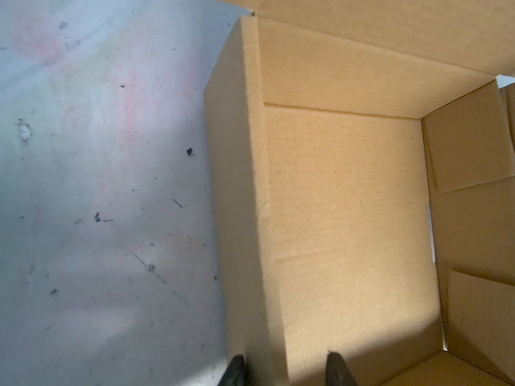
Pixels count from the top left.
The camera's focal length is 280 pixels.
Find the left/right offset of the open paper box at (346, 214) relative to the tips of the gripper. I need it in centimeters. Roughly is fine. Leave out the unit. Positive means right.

+3

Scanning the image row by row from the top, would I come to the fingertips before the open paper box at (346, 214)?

no

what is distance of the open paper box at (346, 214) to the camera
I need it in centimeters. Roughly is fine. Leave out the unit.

16

